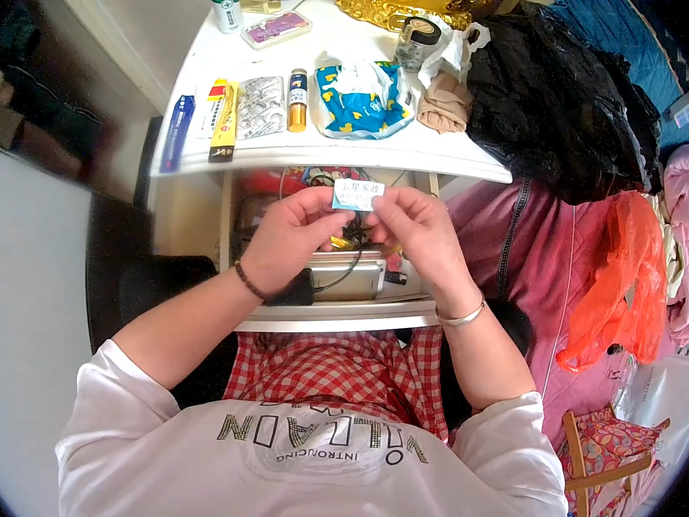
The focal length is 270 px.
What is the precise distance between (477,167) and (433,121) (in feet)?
0.264

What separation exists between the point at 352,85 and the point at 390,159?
0.093 metres

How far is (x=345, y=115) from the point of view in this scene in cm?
23.2

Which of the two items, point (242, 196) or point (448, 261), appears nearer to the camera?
point (448, 261)

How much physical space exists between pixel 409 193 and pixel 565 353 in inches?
10.56

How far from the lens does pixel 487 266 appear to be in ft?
1.394

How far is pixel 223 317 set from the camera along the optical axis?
0.230m

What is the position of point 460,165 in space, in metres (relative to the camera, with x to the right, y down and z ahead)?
(0.144, -0.114, 0.291)

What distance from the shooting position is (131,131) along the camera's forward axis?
1.876 feet

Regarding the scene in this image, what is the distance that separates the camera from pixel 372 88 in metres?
0.238

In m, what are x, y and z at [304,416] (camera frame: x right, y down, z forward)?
(-0.038, 0.157, 0.228)

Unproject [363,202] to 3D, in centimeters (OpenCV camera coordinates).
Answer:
(2.0, -5.7, 27.1)

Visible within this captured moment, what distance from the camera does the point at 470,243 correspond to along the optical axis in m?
0.467

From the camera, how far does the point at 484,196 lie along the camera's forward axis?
17.04 inches

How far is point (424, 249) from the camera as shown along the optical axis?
24.4 centimetres

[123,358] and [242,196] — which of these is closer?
[123,358]

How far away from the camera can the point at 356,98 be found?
0.788ft

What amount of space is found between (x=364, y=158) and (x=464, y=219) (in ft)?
0.997

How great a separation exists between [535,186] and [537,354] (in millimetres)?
269

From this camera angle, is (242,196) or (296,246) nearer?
(296,246)

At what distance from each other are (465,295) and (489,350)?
7.5 cm
